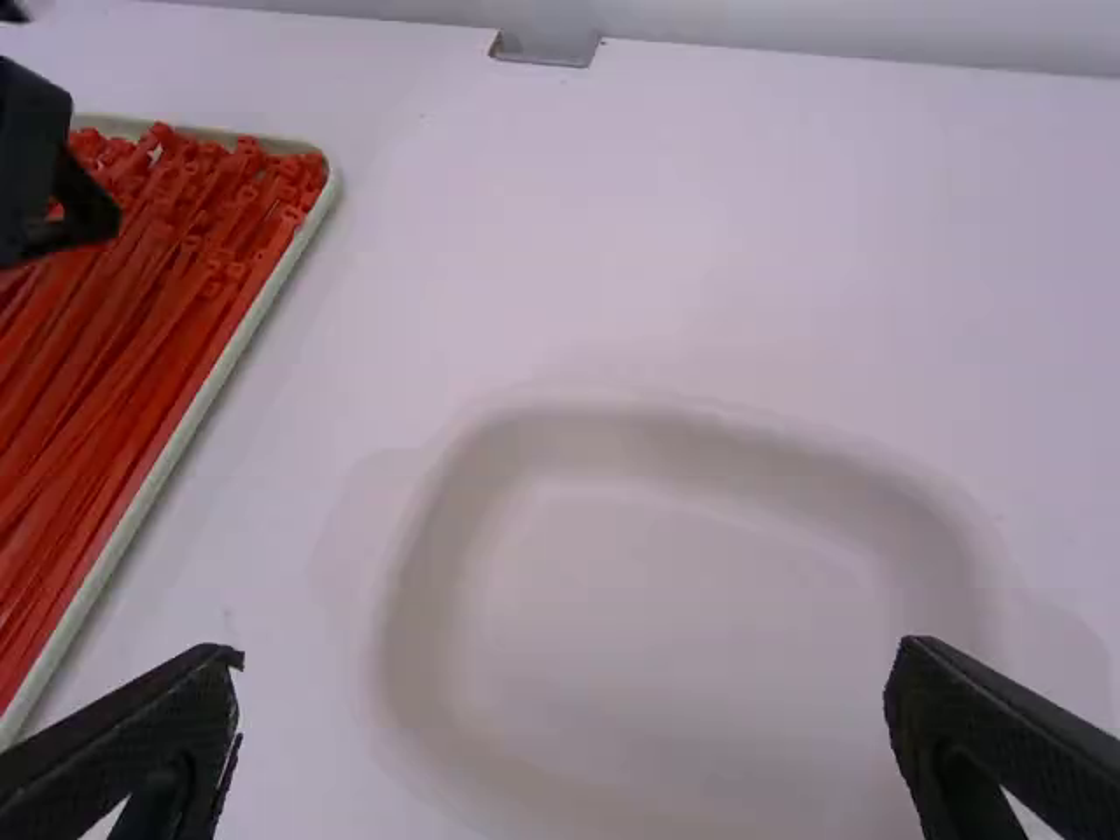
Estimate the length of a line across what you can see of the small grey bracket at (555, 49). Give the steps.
Physical size ≈ 6.5 cm
Endpoints: (491, 47), (594, 51)
Size in pixels = √((594 - 491)² + (51 - 47)²) = 103 px
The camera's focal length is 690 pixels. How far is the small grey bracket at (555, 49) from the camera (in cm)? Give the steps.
Depth = focal length × physical size / size in pixels = 690 × 6.5 / 103 = 43.5 cm
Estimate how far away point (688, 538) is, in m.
0.26
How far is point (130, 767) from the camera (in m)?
0.07
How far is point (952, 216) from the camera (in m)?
0.32
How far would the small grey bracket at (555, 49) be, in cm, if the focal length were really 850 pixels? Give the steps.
Depth = focal length × physical size / size in pixels = 850 × 6.5 / 103 = 53.6 cm
